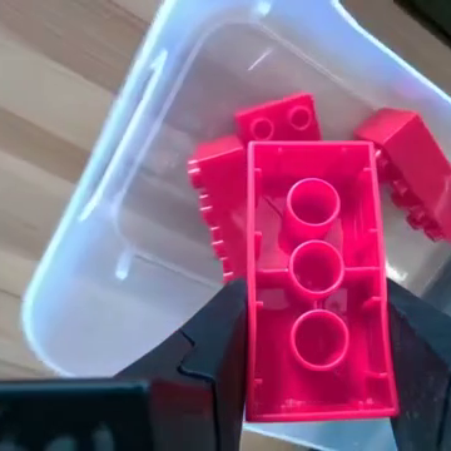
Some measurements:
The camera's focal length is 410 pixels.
Q1. Which way, right or left, should the glossy red plastic block at <320, 376> be shifted to be centred horizontally in the image?
A1. left

Q2. Given a 2 inches finger opening, is the glossy red plastic block at <320, 376> narrow enough?
A2. yes

Q3. In camera depth, does carrying the glossy red plastic block at <320, 376> to the small red rectangular plastic brick at <278, 120> take it farther from the lens or closer to the lens?
A3. farther

